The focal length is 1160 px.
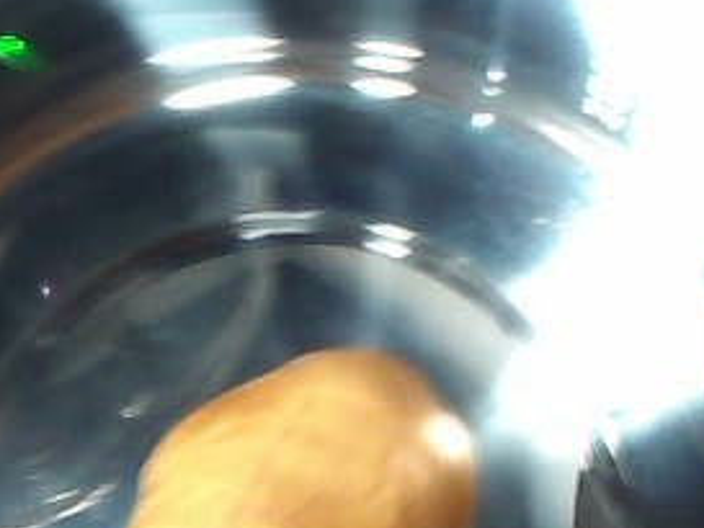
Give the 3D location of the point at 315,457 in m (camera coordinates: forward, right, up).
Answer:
(0.169, -0.005, -0.028)

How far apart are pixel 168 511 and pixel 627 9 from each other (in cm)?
9.9

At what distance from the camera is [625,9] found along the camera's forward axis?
0.174 meters

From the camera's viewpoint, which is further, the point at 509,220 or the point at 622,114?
the point at 509,220

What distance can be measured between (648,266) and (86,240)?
11.0 centimetres

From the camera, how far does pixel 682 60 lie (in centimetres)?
17.4

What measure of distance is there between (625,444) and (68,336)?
0.112 m

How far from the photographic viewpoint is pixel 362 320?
0.234 meters

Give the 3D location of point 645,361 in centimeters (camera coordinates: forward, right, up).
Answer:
(21.0, 5.1, -1.7)

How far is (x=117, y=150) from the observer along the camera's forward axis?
22.9cm

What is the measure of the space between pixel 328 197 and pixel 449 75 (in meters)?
0.039

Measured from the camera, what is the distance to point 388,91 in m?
0.216

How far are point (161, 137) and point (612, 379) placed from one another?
0.097 meters

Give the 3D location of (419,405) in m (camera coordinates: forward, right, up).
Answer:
(0.182, 0.010, -0.022)

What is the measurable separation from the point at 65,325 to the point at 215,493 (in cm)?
8.4

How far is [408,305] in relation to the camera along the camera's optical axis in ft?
0.768

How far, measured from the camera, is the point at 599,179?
0.204 m

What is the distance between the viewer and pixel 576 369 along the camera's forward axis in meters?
0.224

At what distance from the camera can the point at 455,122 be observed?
21.4 centimetres
